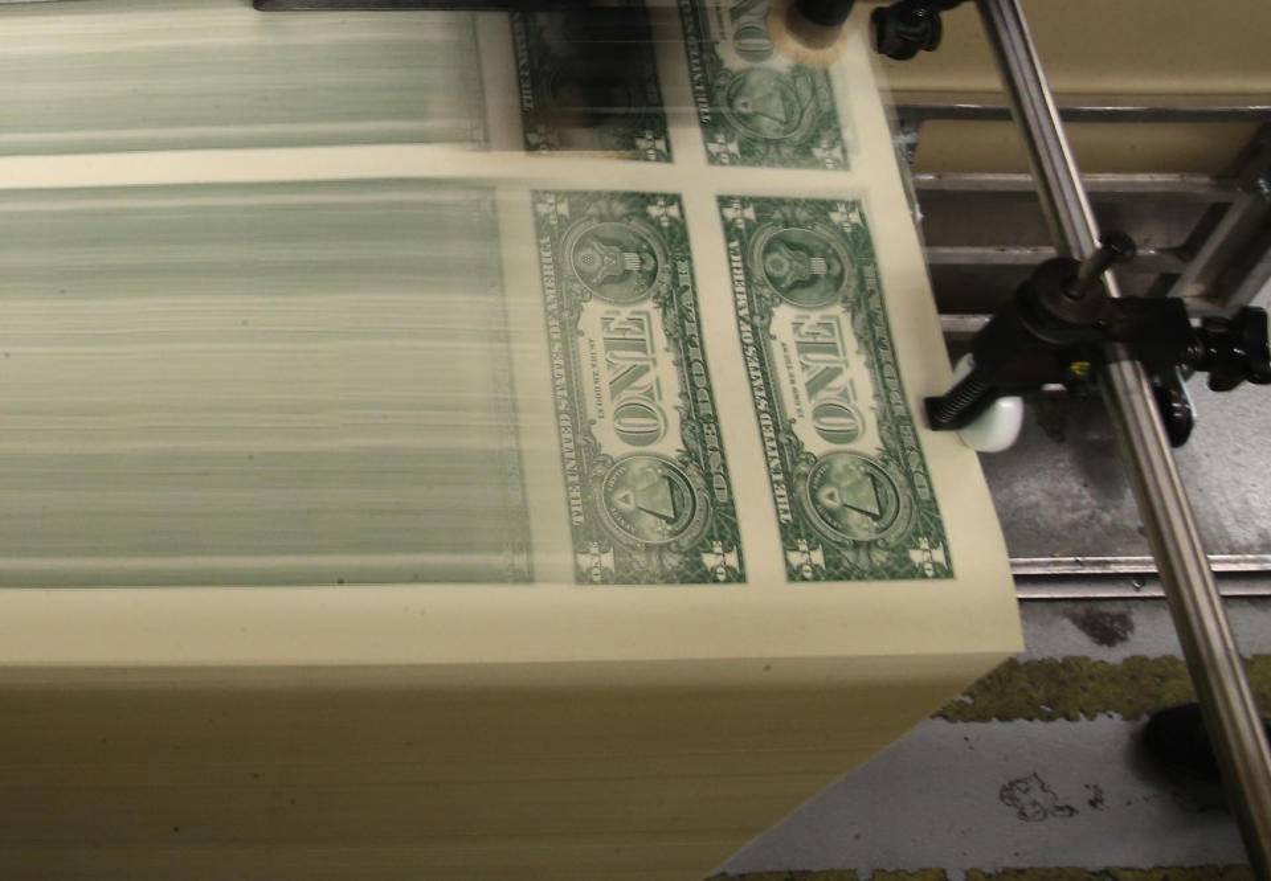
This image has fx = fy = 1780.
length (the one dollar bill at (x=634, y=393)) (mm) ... 143
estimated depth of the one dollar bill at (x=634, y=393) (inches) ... 25.5
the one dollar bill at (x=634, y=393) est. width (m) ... 0.056
